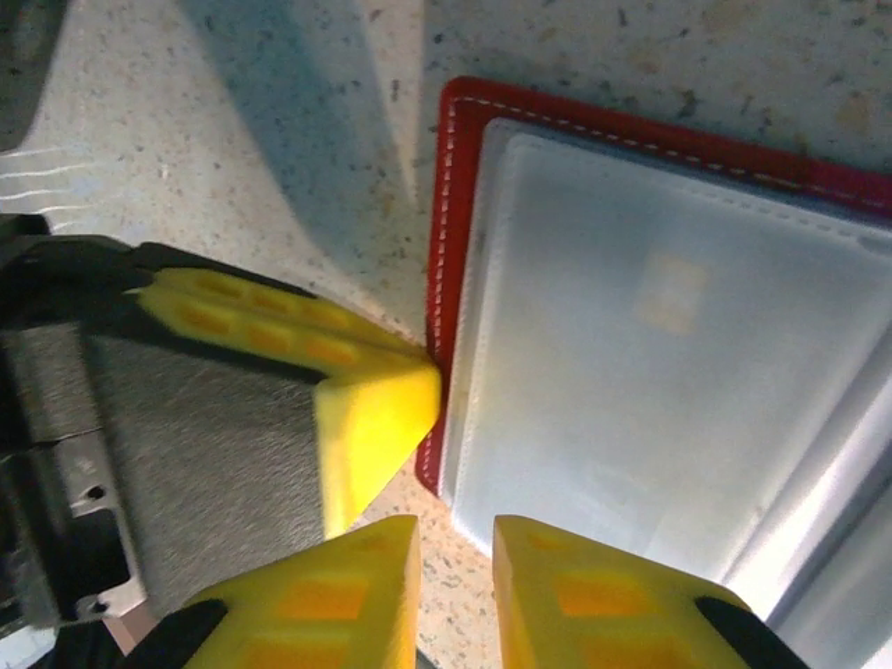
- If the camera swivels sideways, in which direction, right or left, does the top pocket seen at (627, 404) get centred before it is lost?
- Right.
- Gust hitting the top pocket seen at (627, 404) on its centre-facing side: would it move left or right in the photo?
- Right.
